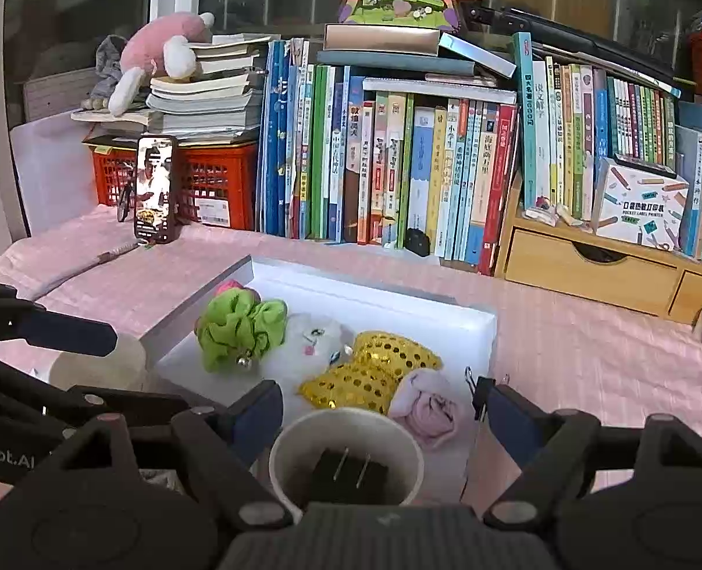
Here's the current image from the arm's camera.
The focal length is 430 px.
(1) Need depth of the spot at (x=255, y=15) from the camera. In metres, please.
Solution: 0.802 m
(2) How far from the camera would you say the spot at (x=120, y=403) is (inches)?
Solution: 5.5 in
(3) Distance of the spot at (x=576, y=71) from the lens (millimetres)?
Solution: 451 mm
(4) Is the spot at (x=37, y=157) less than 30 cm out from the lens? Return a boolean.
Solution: false
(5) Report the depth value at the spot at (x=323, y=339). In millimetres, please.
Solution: 356 mm
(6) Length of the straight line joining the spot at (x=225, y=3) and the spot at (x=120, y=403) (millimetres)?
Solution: 968 mm
